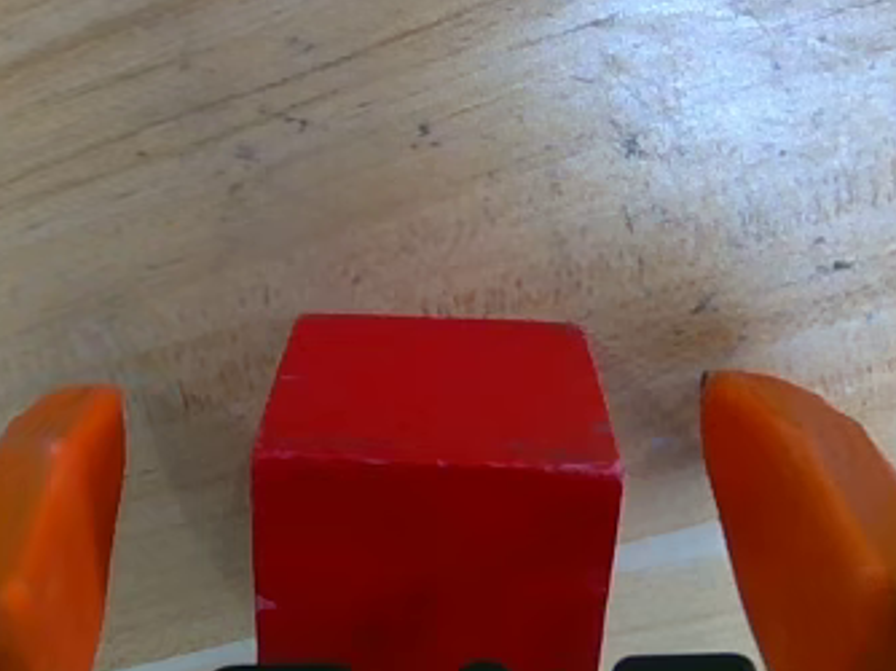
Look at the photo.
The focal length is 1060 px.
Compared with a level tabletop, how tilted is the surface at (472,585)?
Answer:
approximately 1 degree
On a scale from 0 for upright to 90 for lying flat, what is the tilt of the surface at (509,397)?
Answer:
approximately 3 degrees
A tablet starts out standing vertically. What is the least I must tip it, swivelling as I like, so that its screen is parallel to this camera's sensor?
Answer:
approximately 67 degrees
